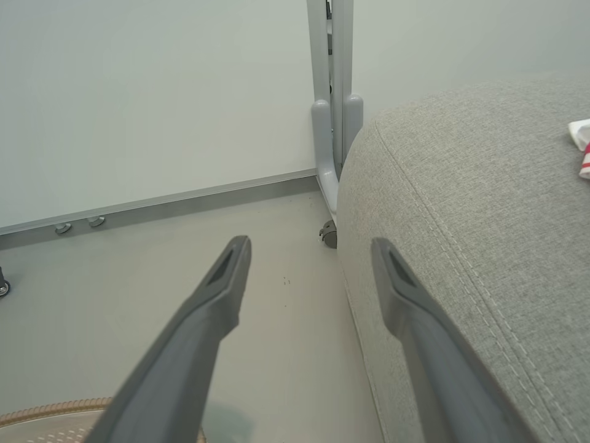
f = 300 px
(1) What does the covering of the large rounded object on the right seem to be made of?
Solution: It seems to be made of woven fabric.
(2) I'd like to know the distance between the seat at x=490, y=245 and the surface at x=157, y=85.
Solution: 552 millimetres.
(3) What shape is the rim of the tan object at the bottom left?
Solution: Curved, like an arc
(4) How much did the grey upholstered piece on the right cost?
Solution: Can't tell from the photo.
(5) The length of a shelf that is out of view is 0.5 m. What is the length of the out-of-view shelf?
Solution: The shelf is 0.5 m long.
